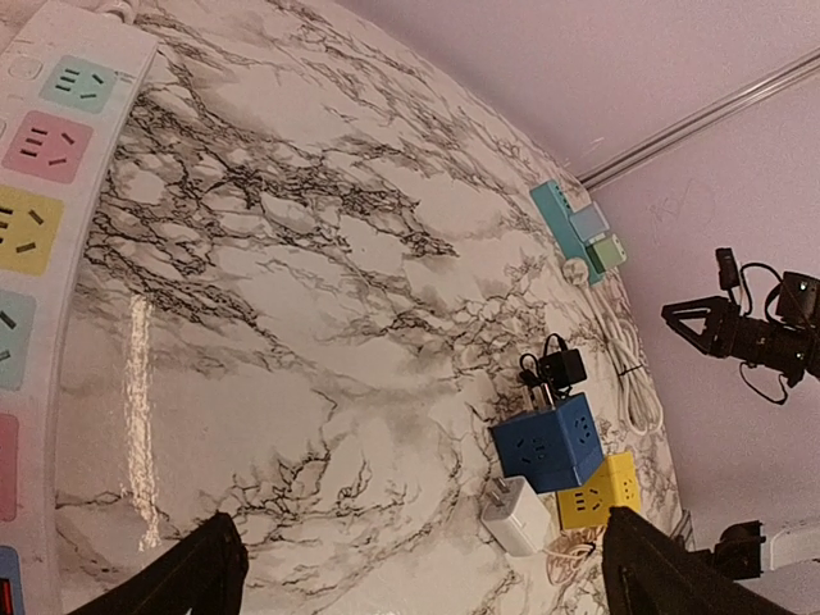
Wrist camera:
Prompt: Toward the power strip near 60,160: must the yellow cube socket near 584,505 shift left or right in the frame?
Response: left

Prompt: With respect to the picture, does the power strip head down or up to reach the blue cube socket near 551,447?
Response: down

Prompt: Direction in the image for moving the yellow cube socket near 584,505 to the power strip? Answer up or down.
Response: up

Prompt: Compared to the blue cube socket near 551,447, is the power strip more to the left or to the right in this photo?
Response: left

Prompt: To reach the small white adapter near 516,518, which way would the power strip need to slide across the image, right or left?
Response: right

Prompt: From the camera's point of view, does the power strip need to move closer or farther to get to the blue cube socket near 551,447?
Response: farther

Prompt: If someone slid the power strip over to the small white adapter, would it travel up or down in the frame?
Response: down

